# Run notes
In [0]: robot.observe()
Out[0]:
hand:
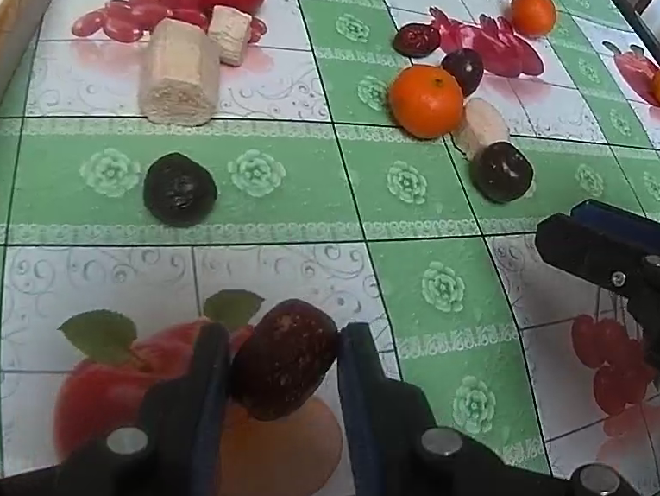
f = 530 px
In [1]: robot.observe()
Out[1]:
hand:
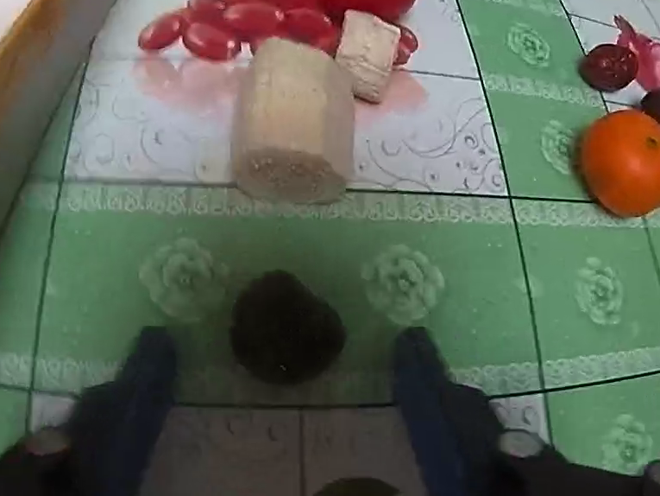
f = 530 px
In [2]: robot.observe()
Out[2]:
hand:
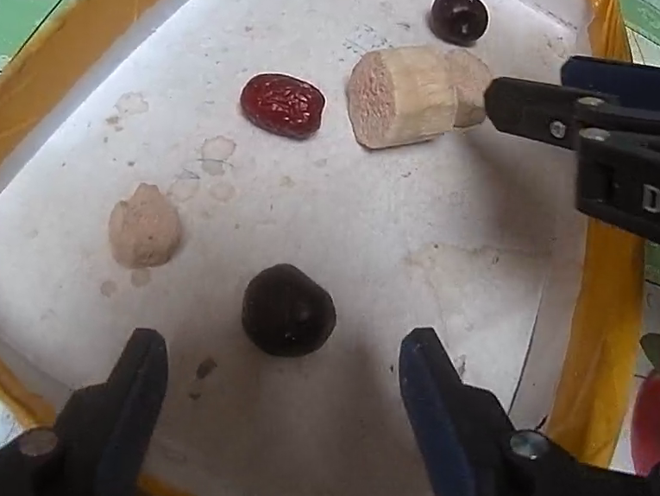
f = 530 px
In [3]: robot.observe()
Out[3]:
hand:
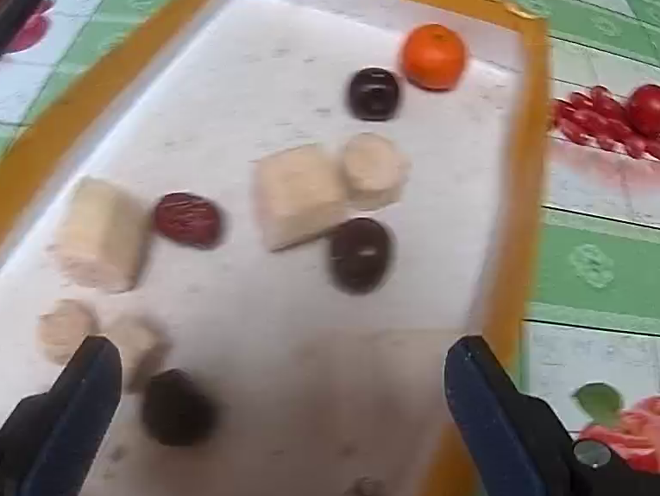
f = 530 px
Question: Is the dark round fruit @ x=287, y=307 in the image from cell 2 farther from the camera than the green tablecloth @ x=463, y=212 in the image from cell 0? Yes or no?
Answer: No

